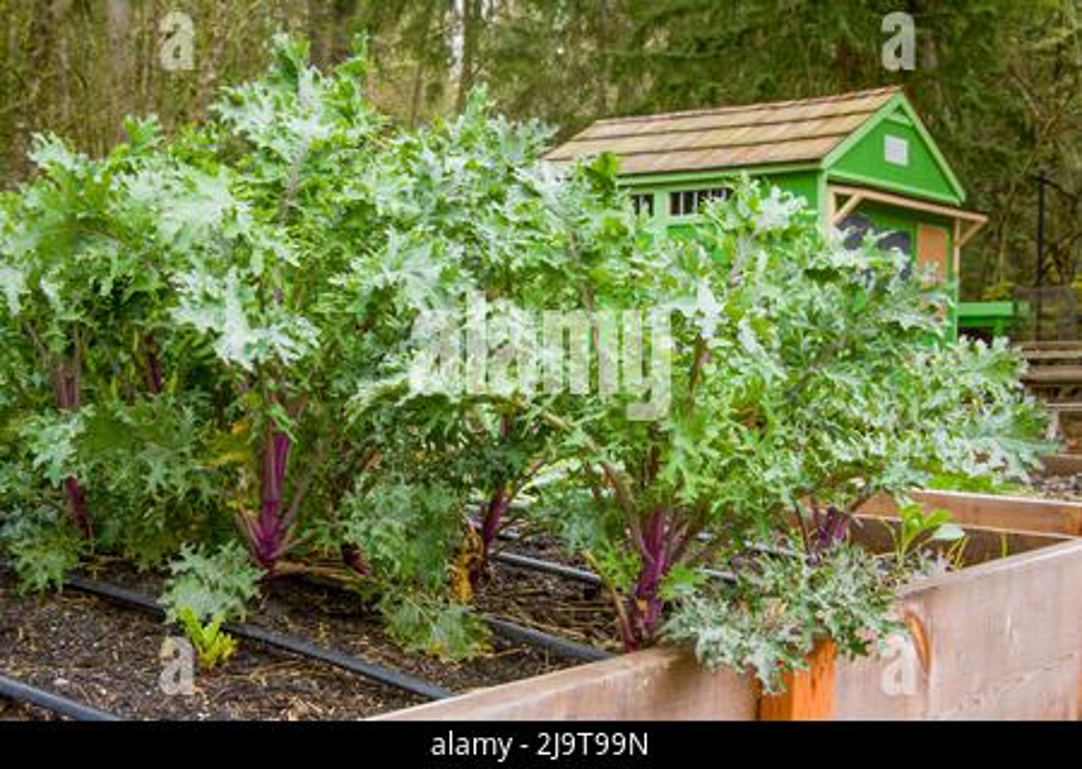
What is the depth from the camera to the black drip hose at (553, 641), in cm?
230.3
